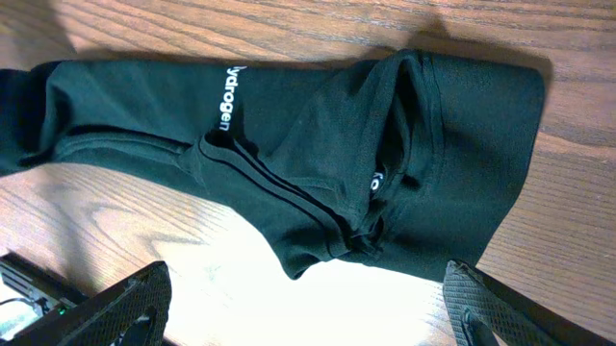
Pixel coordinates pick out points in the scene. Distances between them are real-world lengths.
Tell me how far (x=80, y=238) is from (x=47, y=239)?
0.091 meters

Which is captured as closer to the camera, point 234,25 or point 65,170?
point 234,25

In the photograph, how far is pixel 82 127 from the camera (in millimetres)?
358

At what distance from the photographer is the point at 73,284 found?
1.689 ft

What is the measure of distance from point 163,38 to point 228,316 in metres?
0.320

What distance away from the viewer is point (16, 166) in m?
0.366

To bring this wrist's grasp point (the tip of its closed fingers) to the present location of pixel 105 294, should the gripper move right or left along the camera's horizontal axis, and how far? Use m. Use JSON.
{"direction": "left", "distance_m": 0.046}

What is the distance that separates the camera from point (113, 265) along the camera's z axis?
45.2 cm

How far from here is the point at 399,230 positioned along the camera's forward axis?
24.6 cm

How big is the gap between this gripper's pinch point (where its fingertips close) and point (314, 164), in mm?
135

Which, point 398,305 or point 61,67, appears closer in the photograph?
point 398,305

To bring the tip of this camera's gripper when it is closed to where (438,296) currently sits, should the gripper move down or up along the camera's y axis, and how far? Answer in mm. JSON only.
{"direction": "down", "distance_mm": 73}

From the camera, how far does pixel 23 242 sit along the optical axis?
540 millimetres

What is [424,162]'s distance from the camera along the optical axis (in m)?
0.220

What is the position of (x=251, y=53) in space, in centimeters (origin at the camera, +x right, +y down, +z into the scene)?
(-4.5, -10.1, 26.5)

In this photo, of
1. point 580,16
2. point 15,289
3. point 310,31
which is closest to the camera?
point 580,16

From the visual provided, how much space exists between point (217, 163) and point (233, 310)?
206 millimetres

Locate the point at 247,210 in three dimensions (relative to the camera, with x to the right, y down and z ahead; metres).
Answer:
(-0.053, 0.036, 0.289)

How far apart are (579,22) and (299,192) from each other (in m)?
0.206

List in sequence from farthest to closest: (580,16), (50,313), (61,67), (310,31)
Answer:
1. (50,313)
2. (61,67)
3. (310,31)
4. (580,16)

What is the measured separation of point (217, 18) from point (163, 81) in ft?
0.259

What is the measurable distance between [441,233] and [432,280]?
0.040 metres

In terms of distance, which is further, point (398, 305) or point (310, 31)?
point (398, 305)

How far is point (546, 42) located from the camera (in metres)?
0.188

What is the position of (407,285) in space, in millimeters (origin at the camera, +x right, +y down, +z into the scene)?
(90, 101, 275)

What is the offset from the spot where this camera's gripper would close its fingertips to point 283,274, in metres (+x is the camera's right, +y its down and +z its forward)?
(-0.022, 0.073, 0.232)

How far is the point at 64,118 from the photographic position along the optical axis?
0.360 m
